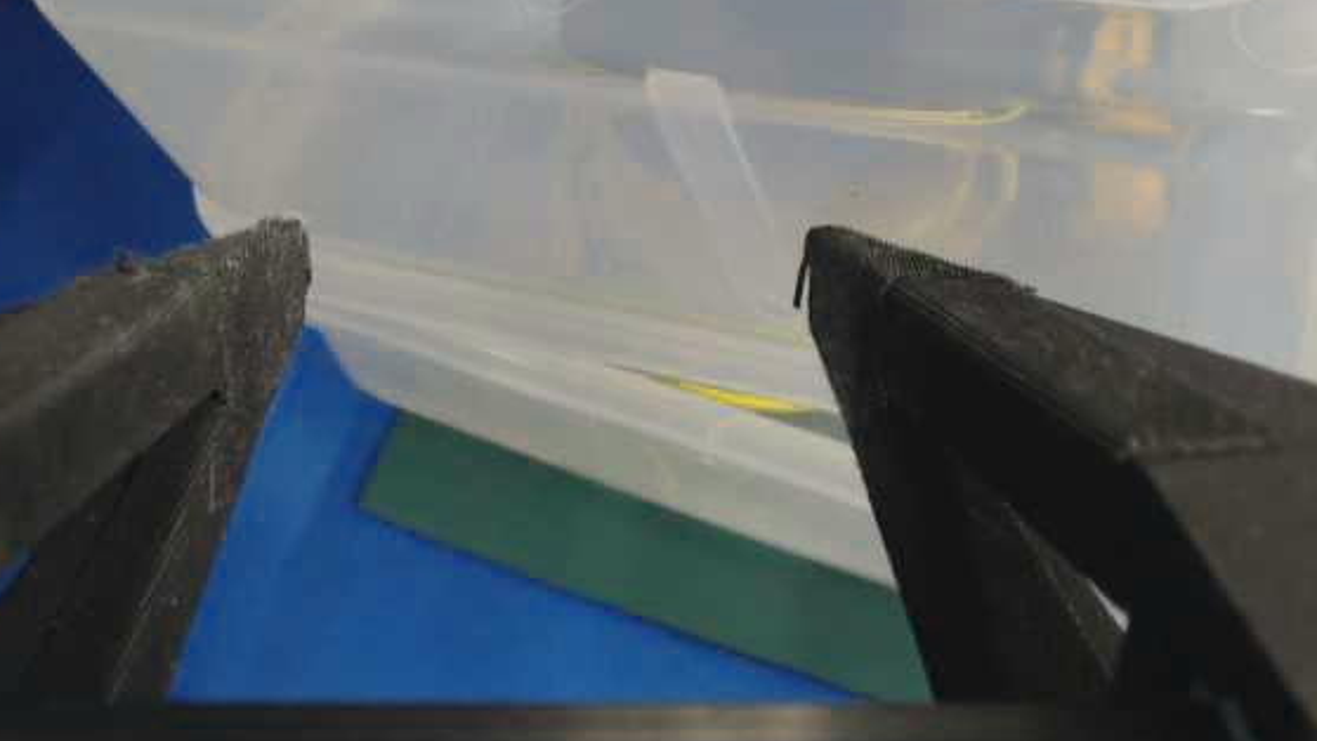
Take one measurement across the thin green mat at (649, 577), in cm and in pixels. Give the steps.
Physical size ≈ 2.2 cm
Edges: (636, 615), (672, 512)
Size in the image = √((672 - 636)² + (615 - 512)²) = 109 px
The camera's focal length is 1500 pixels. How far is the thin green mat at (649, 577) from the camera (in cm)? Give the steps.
Depth = focal length × physical size / size in the image = 1500 × 2.2 / 109 = 30.3 cm
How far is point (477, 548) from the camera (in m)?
0.308
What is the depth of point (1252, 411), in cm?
9.9
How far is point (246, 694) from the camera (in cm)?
29.5
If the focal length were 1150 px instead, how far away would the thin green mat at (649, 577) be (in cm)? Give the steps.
Depth = focal length × physical size / size in the image = 1150 × 2.2 / 109 = 23.2 cm
